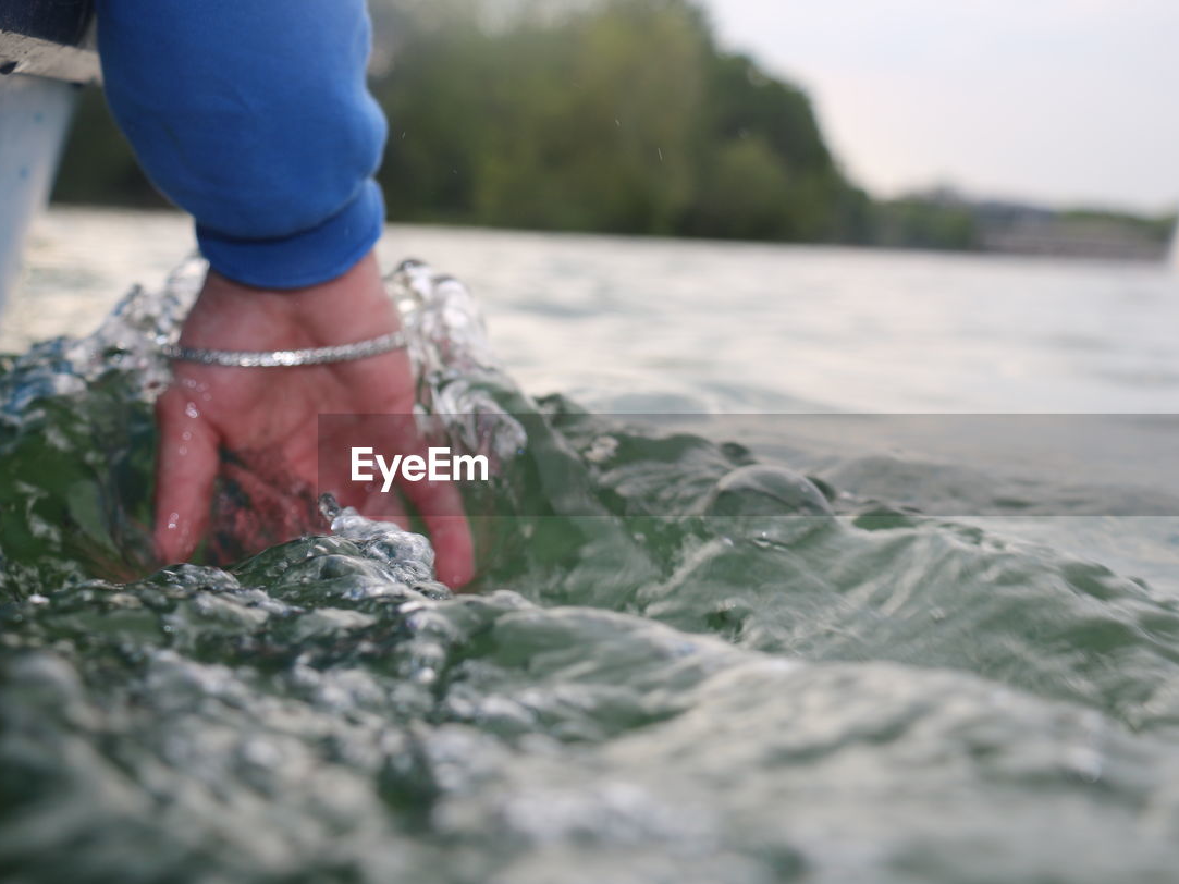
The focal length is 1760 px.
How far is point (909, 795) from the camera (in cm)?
30.1
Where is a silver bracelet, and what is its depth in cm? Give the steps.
Location: (289, 357)
Opposite edges: (167, 357), (403, 346)
Size in the image = sqrt((403 - 167)^2 + (357 - 346)^2) = 236 px
Actual size ≈ 6.8 cm
Depth = focal length * actual size / size in the image = 1760 * 6.8 / 236 = 50.7 cm
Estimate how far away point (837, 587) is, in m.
0.462
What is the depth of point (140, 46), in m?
0.452
